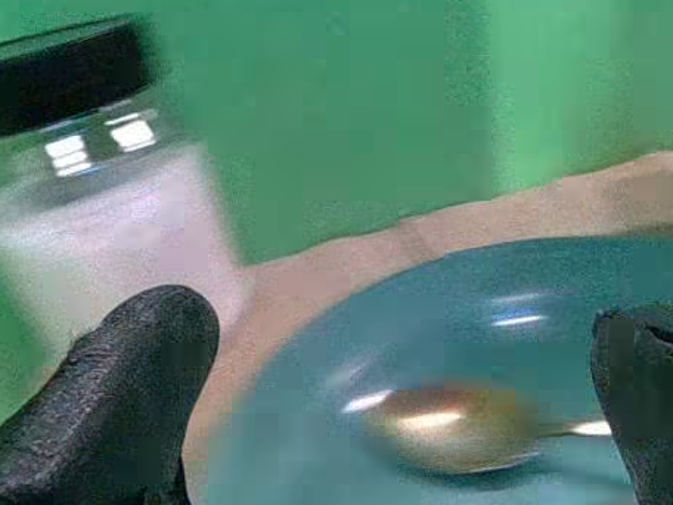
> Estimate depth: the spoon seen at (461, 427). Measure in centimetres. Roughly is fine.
21 cm
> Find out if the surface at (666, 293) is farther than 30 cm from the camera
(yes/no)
no
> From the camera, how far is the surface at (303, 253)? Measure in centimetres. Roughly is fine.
39 cm
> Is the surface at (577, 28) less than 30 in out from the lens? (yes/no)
yes
